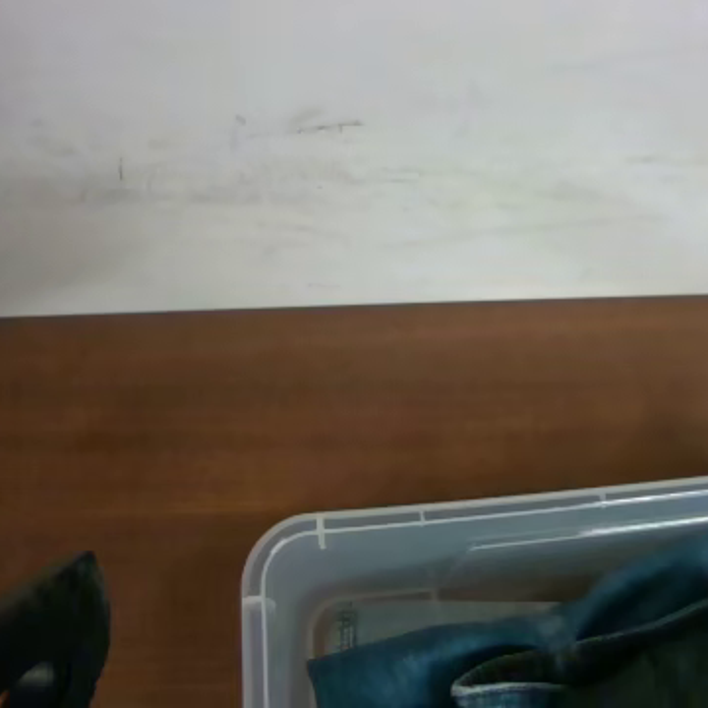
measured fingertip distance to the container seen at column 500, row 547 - 215 mm.
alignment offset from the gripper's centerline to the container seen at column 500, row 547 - 39 mm to the right and 140 mm down.
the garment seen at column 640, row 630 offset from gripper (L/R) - 99 mm to the right.
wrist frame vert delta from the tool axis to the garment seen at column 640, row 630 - 161 mm down.
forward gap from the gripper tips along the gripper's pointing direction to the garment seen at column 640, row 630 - 129 mm.
